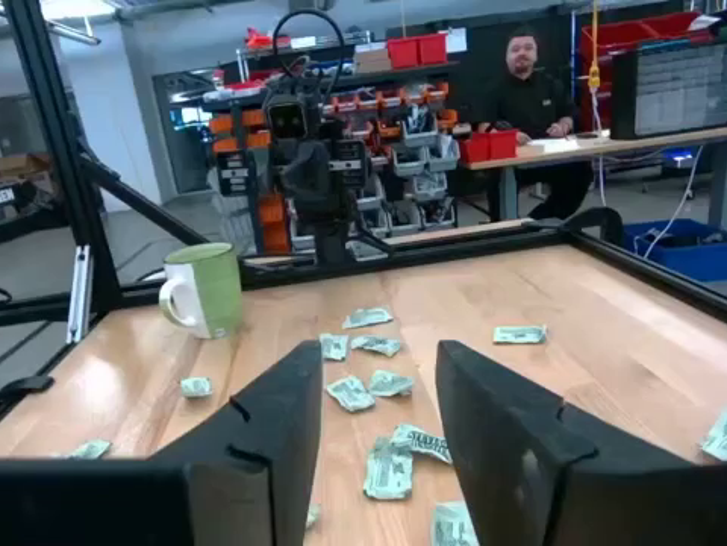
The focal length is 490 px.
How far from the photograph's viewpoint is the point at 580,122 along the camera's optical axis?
2.618 meters

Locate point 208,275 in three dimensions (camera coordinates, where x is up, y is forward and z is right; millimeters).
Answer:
(-3, 558, -181)

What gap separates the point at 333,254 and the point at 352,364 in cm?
29.3

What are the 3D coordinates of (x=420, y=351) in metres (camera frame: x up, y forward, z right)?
(-0.080, 0.508, 0.057)

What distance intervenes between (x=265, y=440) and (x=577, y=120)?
2.903 metres

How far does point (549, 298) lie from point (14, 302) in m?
0.793

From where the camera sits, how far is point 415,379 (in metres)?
0.457

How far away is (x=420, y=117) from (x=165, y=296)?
1884 mm

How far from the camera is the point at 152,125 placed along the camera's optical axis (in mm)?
4893

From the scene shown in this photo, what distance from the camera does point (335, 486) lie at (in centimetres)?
33.7

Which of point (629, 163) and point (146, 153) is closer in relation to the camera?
point (629, 163)

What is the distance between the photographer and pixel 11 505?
0.034 metres

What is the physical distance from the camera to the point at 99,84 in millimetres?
4724

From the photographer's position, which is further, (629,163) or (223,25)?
(223,25)

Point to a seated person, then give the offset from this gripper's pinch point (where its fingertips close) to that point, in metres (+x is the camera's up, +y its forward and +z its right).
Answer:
(520, 91), offset (0.927, 2.408, 0.778)

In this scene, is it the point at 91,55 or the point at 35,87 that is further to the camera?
the point at 91,55

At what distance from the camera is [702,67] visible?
7.476 feet

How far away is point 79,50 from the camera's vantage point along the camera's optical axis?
4626mm
